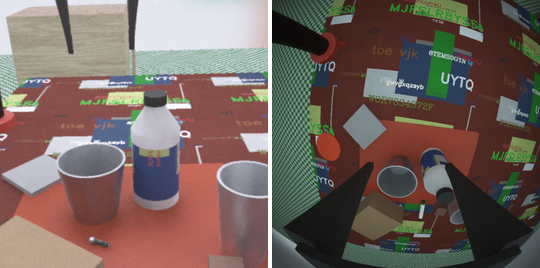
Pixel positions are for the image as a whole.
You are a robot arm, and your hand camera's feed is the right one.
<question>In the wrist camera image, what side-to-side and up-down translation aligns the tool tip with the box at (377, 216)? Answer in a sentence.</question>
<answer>To aim the arm at the box at (377, 216), jog it 8.9 cm to the left and 23.8 cm down.</answer>
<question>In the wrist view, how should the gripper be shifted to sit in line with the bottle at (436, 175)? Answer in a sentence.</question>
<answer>The lateral and vertical move bringing the gripper in line with the bottle at (436, 175) is 4.9 cm to the right and 6.4 cm down.</answer>
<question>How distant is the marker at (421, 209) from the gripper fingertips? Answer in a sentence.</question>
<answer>The distance from the fingertips to the marker at (421, 209) is 32.6 cm.</answer>
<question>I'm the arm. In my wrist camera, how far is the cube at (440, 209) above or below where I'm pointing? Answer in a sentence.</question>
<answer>Viewed through the wrist-mounted camera, the cube at (440, 209) is displaced vertically from the gripper's boresight by 25.0 cm down.</answer>
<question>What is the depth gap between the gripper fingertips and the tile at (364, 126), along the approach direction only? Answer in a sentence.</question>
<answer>The forward offset of the tile at (364, 126) from the gripper's fingertips along the gripper's pointing direction is 18.6 cm.</answer>
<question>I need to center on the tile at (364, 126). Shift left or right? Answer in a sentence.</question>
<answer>Relative to the end effector, the tile at (364, 126) falls on the left.</answer>
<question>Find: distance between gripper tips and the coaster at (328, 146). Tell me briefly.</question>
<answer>Distance from the fingertips to the coaster at (328, 146): 31.0 cm.</answer>
